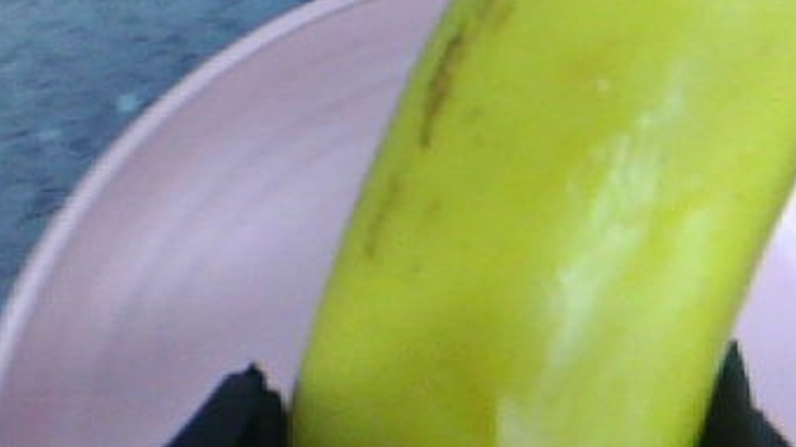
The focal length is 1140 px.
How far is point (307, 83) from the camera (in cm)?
21.8
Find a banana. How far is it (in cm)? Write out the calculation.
Position in the image: (661, 22)
Edges: (381, 149), (745, 290)
Span in pixels = √((745 - 381)² + (290 - 149)²) = 390 px
Physical span ≈ 3.6 cm
Distance from the camera = focal length × physical span / span in pixels = 1140 × 3.6 / 390 = 10.5 cm
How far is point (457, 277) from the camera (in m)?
0.098
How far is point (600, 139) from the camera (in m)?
0.098
